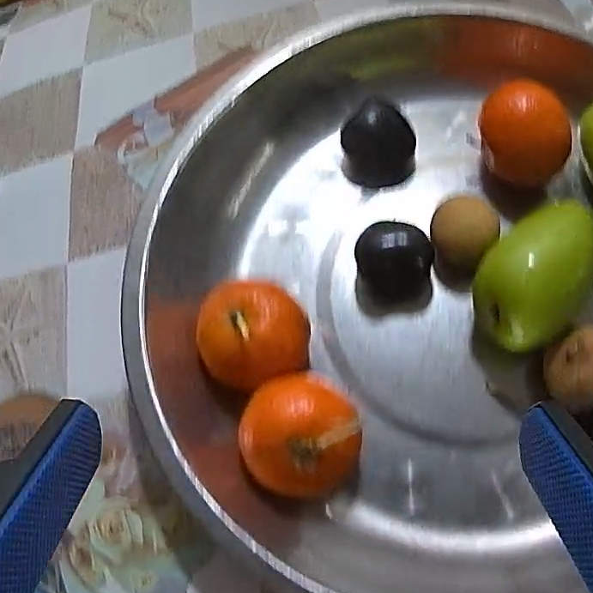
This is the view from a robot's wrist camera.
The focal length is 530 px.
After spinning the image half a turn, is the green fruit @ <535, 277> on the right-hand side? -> no
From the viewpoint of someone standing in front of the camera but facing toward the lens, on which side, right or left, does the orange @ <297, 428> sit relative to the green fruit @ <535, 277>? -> right
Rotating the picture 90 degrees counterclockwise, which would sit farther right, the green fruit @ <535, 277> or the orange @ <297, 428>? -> the orange
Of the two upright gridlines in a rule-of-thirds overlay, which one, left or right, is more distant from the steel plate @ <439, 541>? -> left
